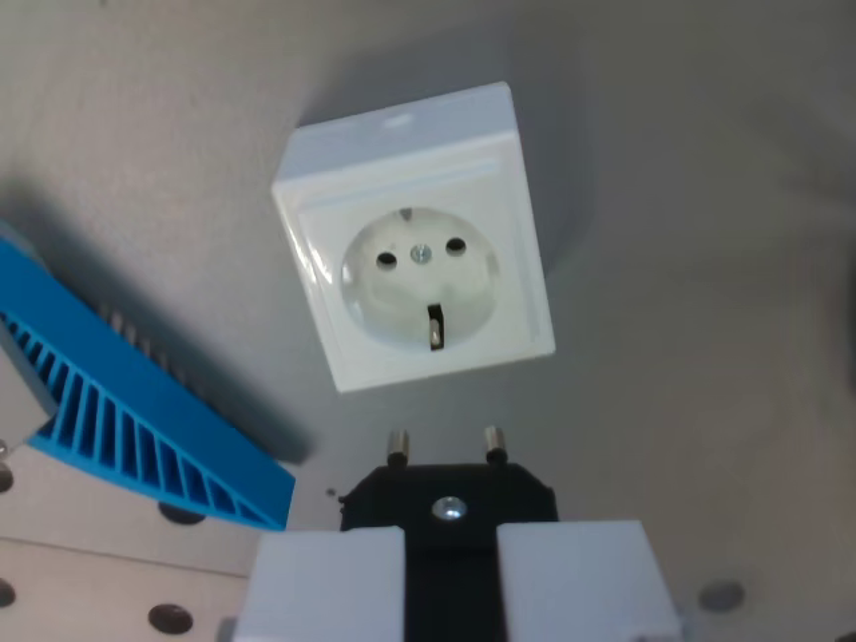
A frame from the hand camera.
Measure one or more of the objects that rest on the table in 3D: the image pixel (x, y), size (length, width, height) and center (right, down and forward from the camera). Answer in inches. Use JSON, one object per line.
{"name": "white power socket", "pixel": [411, 230], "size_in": [2.4, 2.3, 2.0], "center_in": [-0.1, -1.0, 8.7]}

